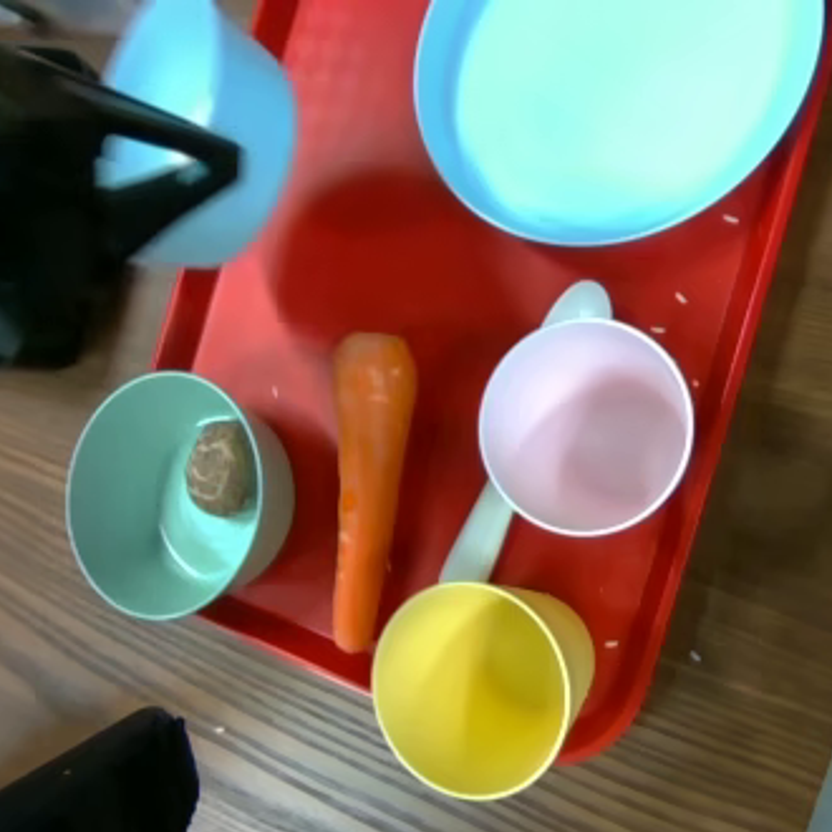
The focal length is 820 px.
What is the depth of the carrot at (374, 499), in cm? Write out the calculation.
Physical size ≈ 14.3 cm
Edge pixels: (374, 334), (374, 636)
Apparent size = 636 − 334 = 302 px
Distance from the camera = focal length × physical size / apparent size = 820 × 14.3 / 302 = 38.8 cm
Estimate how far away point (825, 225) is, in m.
0.347
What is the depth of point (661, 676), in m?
0.353
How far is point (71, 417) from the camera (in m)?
0.477
